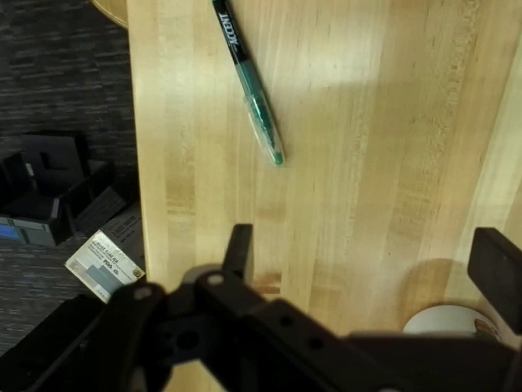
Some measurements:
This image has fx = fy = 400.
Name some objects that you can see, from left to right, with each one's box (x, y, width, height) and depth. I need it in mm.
- white cardboard box: [65, 203, 80, 100], 1286 mm
- green highlighter pen: [213, 0, 71, 166], 283 mm

